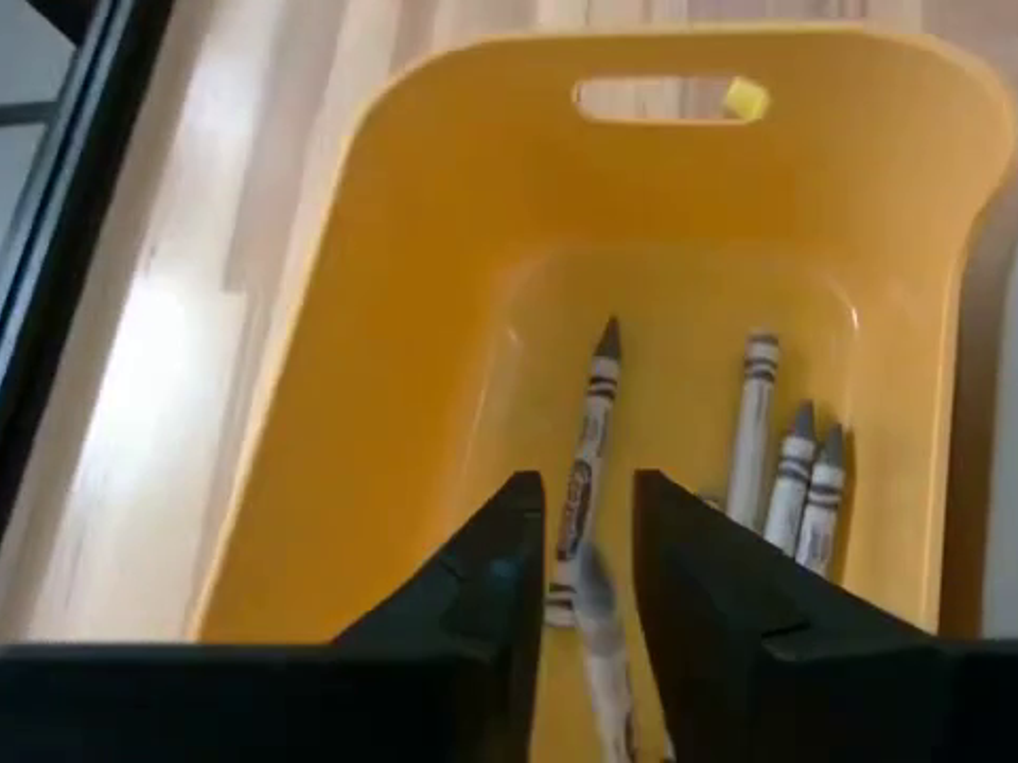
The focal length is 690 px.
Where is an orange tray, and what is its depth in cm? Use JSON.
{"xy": [376, 382], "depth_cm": 18.2}
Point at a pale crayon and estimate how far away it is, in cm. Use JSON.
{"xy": [590, 433], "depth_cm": 20.3}
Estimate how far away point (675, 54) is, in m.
0.156
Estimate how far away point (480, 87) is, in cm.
17.4
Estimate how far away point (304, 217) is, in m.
0.266
